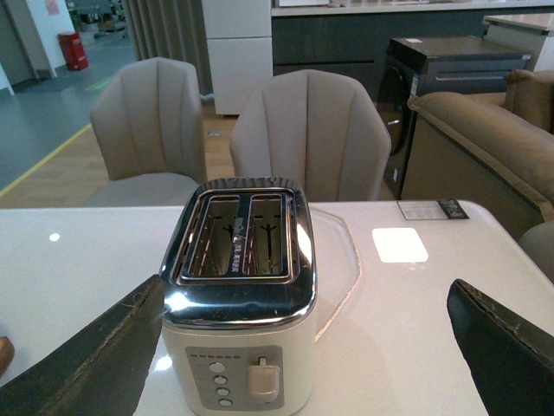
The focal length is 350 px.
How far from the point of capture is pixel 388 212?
73.6 centimetres

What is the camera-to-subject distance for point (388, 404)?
40.5 centimetres

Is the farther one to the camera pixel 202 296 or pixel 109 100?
pixel 109 100

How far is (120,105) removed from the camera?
1.377 m

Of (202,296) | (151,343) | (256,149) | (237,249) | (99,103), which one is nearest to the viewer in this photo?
(151,343)

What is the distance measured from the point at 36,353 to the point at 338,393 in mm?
410

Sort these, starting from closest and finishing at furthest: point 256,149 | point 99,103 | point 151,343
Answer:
point 151,343
point 256,149
point 99,103

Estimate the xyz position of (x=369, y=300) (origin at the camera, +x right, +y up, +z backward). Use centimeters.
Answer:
(14.4, -13.7, -53.6)

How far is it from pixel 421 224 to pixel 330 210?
18.9 centimetres

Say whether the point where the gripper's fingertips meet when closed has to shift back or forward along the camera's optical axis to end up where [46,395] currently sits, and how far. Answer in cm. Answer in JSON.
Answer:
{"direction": "back", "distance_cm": 4.2}

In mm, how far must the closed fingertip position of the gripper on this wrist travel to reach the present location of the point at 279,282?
213

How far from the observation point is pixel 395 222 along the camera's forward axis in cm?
70.6

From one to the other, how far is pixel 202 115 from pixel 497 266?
1129mm

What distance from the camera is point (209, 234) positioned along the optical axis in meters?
0.406

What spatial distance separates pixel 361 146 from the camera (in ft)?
3.512

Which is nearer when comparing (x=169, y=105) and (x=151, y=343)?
(x=151, y=343)

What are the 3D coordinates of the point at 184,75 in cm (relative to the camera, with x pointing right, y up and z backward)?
(-35.2, 52.0, -131.1)

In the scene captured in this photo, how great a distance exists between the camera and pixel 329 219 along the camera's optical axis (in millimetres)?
717

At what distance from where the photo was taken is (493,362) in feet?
0.267

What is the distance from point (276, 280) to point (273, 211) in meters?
0.149

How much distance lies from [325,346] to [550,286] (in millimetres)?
400

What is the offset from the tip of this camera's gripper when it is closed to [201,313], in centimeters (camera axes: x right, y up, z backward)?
(-7.0, -6.1, -18.3)

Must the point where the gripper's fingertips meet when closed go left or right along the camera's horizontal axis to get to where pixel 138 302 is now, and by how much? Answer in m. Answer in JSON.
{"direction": "left", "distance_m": 0.042}

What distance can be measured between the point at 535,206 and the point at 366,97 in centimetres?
58.2

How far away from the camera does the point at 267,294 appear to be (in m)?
0.297

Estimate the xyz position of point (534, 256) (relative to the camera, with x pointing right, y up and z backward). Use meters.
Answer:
(0.473, -0.082, -0.626)

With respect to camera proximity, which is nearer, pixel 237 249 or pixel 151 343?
pixel 151 343
